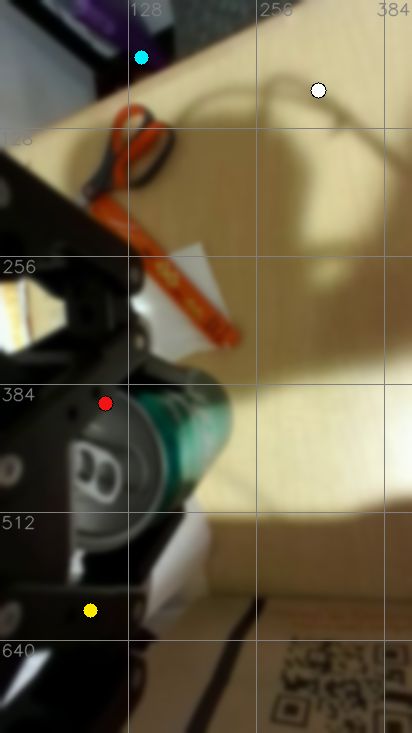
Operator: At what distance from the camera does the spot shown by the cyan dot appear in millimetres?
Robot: 1144 millimetres
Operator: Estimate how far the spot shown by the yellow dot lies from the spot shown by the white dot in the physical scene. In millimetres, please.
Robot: 409 millimetres
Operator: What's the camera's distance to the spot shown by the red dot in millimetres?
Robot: 99 millimetres
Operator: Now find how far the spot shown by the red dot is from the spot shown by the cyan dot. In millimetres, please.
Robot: 1358 millimetres
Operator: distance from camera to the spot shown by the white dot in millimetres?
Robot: 355 millimetres
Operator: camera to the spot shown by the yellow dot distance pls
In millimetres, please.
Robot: 94 millimetres
